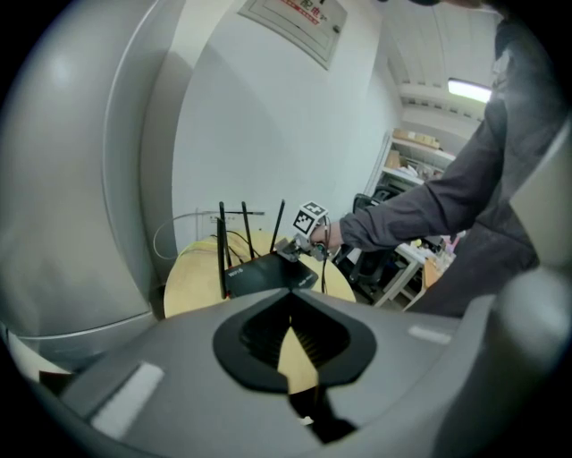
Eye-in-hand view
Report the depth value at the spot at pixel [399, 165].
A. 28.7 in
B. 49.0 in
B.
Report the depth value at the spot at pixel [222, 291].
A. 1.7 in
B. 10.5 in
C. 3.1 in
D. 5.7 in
B.
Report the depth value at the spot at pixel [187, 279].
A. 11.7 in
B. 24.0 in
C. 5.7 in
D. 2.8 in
A.
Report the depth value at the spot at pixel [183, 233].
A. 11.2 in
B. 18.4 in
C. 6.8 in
B.
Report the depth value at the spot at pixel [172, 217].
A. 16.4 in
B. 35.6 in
A.
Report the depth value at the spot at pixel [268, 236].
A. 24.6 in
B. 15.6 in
A.
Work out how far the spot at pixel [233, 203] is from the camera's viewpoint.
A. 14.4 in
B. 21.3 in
B.
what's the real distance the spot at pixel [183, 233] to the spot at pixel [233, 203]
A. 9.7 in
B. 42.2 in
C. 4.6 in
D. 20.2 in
A.
